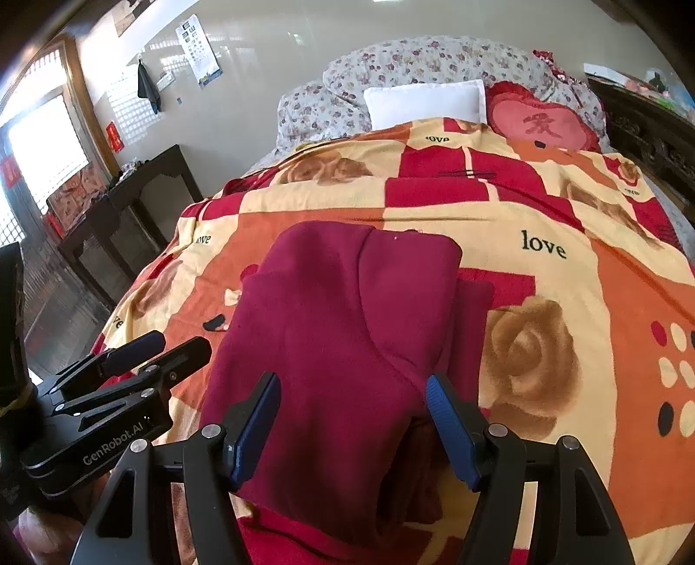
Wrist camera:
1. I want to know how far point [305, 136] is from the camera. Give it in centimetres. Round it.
88 centimetres
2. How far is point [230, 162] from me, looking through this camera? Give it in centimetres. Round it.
137 centimetres
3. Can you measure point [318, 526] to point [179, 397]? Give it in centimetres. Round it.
22 centimetres
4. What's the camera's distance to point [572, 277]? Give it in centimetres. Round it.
20 centimetres
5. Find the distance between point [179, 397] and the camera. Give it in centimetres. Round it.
24 centimetres
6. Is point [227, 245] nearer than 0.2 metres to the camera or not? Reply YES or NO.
NO
